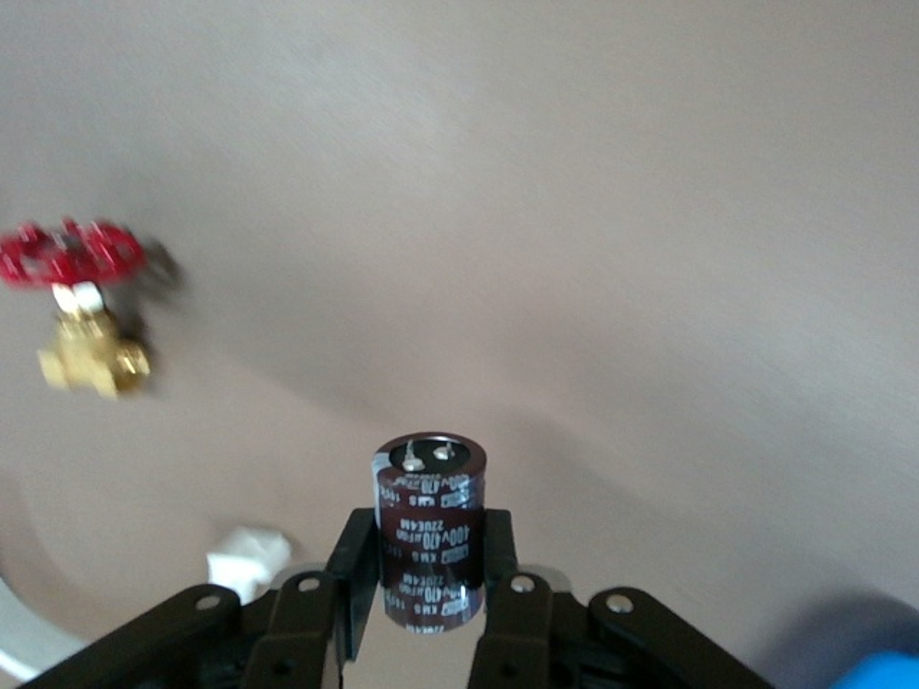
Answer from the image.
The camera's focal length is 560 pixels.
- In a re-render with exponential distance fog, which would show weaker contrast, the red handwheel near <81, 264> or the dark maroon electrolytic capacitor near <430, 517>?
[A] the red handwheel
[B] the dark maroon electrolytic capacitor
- A
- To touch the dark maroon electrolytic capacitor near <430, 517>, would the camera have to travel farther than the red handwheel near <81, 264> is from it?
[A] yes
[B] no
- B
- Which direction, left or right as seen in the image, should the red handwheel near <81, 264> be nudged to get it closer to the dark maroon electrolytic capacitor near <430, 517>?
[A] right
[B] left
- A
